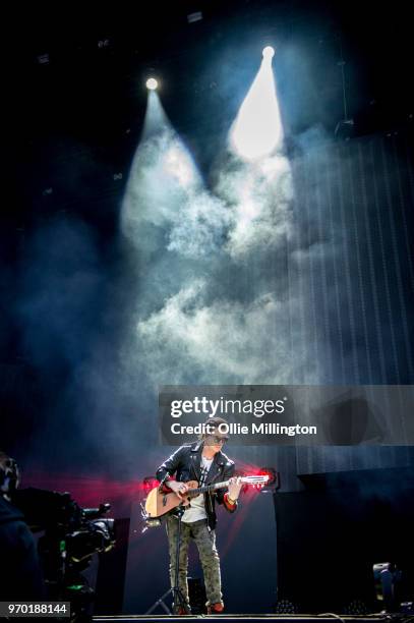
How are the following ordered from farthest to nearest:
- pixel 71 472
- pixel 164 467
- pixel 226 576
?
pixel 71 472 > pixel 226 576 > pixel 164 467

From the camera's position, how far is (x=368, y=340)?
608 centimetres

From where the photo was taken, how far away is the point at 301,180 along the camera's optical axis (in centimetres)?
716

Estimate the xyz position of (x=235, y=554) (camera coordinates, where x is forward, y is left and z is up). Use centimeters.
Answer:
(566, -35, -300)

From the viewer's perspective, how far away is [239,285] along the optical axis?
720cm

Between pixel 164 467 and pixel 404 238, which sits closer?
pixel 164 467

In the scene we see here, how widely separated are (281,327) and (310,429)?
1.53m

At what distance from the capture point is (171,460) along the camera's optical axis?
4219mm

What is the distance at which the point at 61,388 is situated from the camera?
7.44 metres

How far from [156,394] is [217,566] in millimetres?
3420

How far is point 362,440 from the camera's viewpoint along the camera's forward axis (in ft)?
18.8

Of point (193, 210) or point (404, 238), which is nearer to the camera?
point (404, 238)

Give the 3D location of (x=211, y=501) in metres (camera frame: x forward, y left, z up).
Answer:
(3.95, -0.04, -1.64)

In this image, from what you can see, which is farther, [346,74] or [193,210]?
[193,210]

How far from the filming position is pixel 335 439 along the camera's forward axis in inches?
229

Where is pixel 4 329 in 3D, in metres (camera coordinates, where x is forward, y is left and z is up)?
(7.81, 3.45, -0.30)

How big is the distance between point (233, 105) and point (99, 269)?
3.51 m

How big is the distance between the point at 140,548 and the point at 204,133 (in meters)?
6.17

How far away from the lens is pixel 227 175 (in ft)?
24.7

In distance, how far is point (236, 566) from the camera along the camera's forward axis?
220 inches

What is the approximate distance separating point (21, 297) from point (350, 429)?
5751mm

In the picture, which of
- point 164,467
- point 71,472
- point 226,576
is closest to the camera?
point 164,467

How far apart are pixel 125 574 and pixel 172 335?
3338mm
